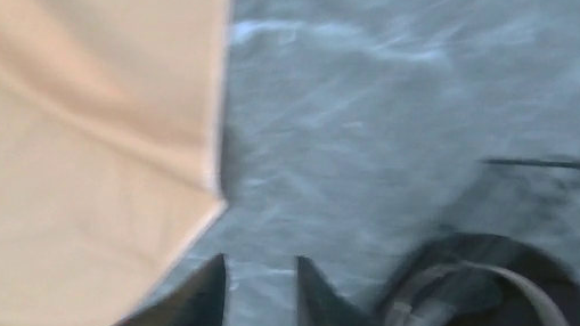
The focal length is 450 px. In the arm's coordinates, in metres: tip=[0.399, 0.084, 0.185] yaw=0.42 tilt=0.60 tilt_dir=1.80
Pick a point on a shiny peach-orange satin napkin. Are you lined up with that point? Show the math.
Shiny peach-orange satin napkin: at (63, 65)
Spot straight below the gripper: (239, 166)
Offset right in the image: about -0.112 m
Offset up in the image: about 0.070 m
Image right, in the arm's axes = (cos(yaw), sin(yaw)) = (cos(0.42), sin(0.42)) = (0.913, 0.408)
Image up, in the arm's axes = (-sin(yaw), cos(yaw)) = (-0.408, 0.913)
Move = offset right * image right + offset up * image up = -0.112 * (0.913, 0.408) + 0.070 * (-0.408, 0.913) = (-0.131, 0.018) m
Target = tip + move = (0.399, 0.084) + (-0.131, 0.018) = (0.268, 0.102) m
Length of the move = sqrt((-0.131)^2 + 0.018^2) = 0.132 m
Lined up (within 0.02 m)? 0.132 >= 0.02, so no
